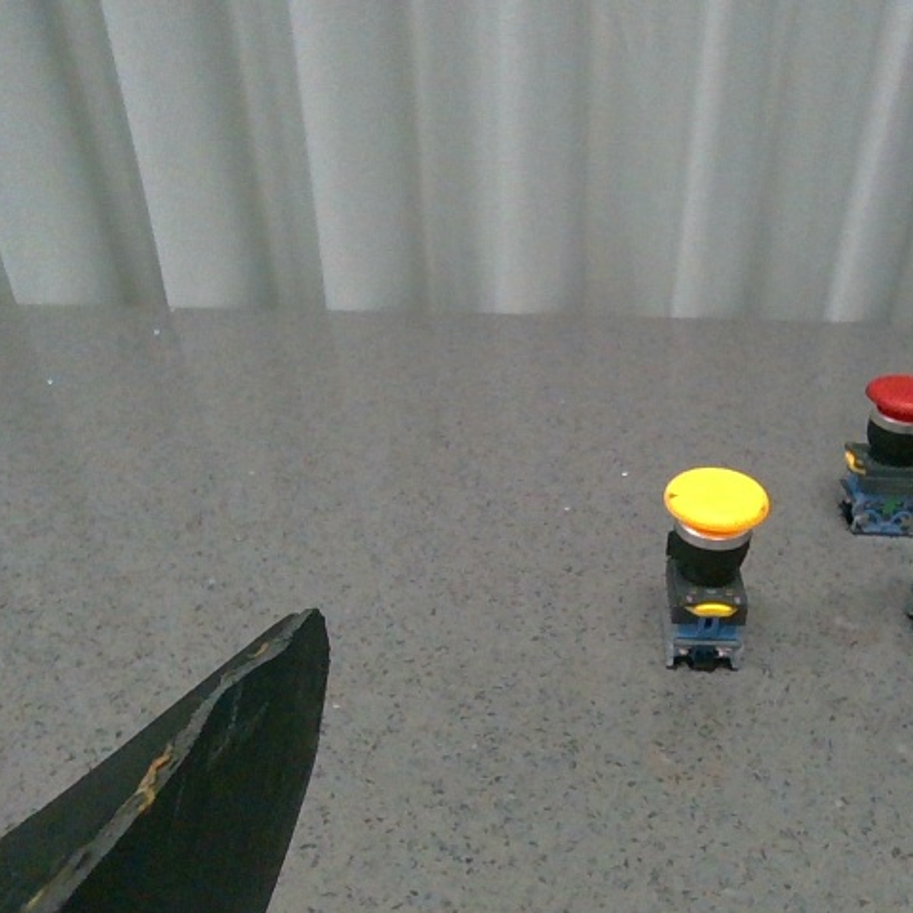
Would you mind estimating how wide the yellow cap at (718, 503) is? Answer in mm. ~38 mm
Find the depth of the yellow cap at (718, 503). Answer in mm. ~282 mm
